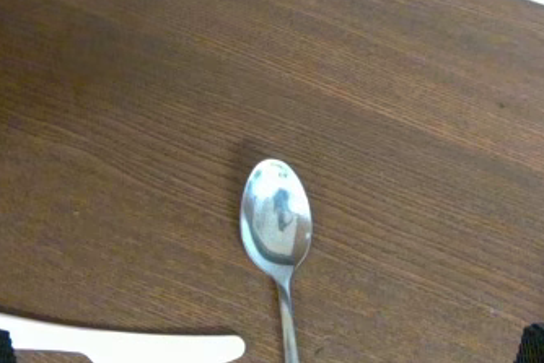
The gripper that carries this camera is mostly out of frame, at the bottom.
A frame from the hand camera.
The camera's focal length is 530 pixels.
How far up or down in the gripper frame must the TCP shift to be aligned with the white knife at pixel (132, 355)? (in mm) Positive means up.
-137
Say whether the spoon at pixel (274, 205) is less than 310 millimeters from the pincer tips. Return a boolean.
True
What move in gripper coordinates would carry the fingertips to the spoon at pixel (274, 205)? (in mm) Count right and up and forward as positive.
2, -76, 186
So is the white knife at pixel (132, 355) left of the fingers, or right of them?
left
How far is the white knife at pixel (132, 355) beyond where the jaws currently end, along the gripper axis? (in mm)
134
